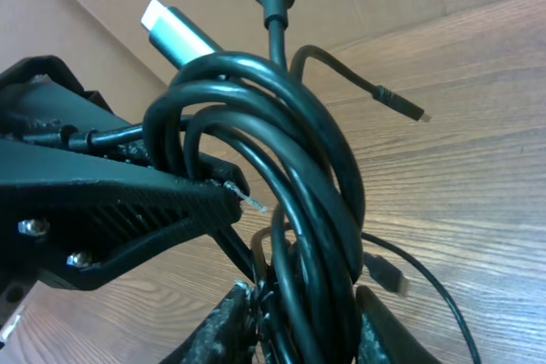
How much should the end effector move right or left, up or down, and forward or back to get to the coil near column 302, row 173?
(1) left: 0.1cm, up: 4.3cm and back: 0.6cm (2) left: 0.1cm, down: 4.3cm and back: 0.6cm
1
